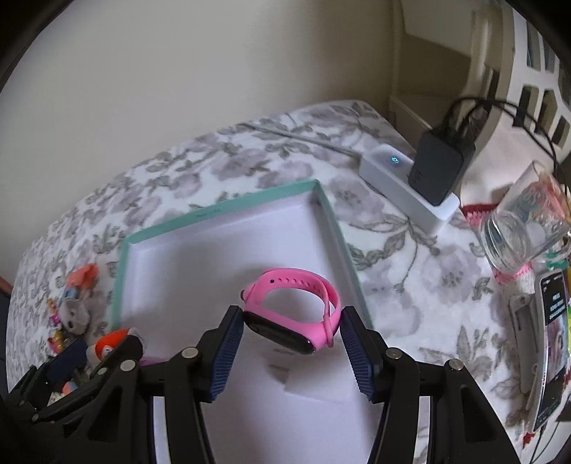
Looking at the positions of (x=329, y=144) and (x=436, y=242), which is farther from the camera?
(x=329, y=144)

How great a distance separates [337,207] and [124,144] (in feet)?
1.400

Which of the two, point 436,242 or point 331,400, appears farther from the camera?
point 436,242

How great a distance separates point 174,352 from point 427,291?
23.0cm

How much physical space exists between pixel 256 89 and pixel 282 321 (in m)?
0.386

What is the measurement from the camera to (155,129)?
0.340 metres

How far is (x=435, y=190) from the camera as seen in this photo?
0.529ft

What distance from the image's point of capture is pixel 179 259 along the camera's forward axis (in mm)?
213

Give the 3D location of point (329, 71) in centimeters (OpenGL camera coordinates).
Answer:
(7.8, 30.2, -32.7)

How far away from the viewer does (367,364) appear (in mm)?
67

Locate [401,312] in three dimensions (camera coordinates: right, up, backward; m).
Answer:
(0.095, -0.064, -0.153)

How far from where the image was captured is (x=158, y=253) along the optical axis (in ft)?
0.730

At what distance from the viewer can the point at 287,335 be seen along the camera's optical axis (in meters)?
0.099

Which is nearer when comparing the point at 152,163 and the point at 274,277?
the point at 274,277

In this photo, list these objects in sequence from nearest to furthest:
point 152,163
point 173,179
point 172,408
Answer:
point 172,408, point 173,179, point 152,163

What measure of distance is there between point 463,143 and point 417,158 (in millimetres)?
46

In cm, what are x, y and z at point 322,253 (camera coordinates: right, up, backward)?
(3.3, -1.9, -19.3)

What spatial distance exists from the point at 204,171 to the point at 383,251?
0.253 metres

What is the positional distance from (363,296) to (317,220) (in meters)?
0.096

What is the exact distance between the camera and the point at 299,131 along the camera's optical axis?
0.315 meters

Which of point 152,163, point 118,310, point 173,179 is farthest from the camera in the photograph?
point 152,163

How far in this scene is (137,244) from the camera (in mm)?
220

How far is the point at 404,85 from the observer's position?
33.9 cm
